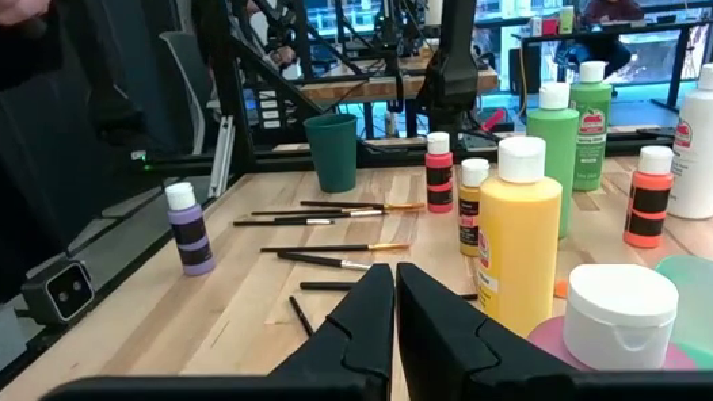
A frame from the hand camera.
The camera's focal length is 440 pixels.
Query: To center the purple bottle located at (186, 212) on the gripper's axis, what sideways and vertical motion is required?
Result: Left by 19 cm, down by 10 cm
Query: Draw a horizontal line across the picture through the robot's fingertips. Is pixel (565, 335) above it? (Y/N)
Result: N
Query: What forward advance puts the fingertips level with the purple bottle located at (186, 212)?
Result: Approx. 33 cm
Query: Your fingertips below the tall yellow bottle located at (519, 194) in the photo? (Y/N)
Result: Y
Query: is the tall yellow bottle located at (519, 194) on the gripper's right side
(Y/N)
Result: Y
